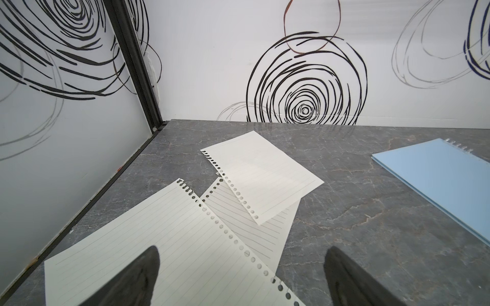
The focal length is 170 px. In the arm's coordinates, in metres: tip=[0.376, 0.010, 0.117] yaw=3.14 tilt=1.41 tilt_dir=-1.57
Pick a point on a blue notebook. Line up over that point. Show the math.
Blue notebook: at (426, 168)
Where the gripper would land: below the image
Offset right in the image ≈ 0.331 m
Offset up in the image ≈ 0.191 m
Image right, in the arm's axes = (cos(yaw), sin(yaw)) = (cos(3.14), sin(3.14)) = (-1.000, 0.002)
Image up, in the arm's axes = (-sin(yaw), cos(yaw)) = (-0.002, -1.000)
Move = offset right × image right + offset up × image up = 0.331 × (-1.000, 0.002) + 0.191 × (-0.002, -1.000) = (-0.331, -0.190) m
New position = tip + move = (0.376, 0.010) + (-0.331, -0.190) = (0.045, -0.180) m
Distance to move = √((-0.331)² + (-0.190)²) = 0.382 m
Lined up already (within 0.02 m)? 0.382 ≥ 0.02, so no
